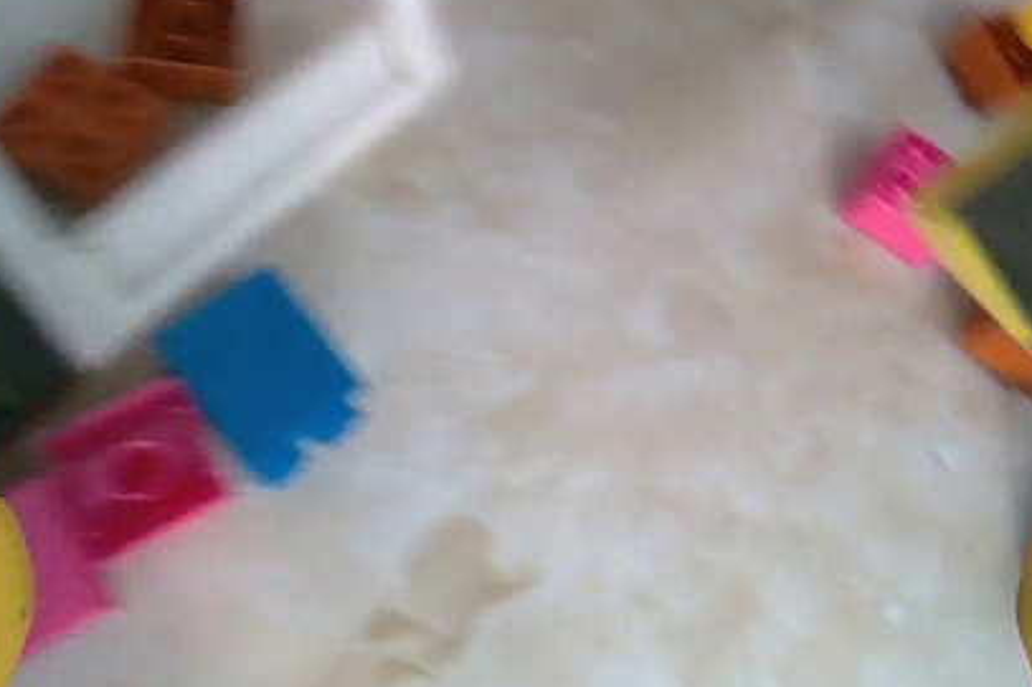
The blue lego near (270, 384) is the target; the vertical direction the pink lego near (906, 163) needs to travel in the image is down.
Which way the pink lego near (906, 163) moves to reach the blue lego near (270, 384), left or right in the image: left.
